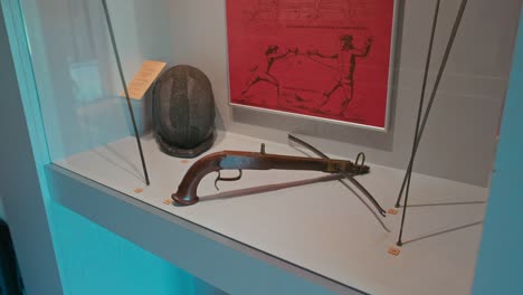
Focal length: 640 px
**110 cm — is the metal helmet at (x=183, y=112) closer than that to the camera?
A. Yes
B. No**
B

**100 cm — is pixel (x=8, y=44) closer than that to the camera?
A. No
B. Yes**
A

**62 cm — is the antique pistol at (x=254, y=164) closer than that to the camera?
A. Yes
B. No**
B

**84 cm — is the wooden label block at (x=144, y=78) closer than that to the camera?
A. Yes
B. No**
B

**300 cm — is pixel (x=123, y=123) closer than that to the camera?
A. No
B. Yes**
B

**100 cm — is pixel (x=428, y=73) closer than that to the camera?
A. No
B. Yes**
A

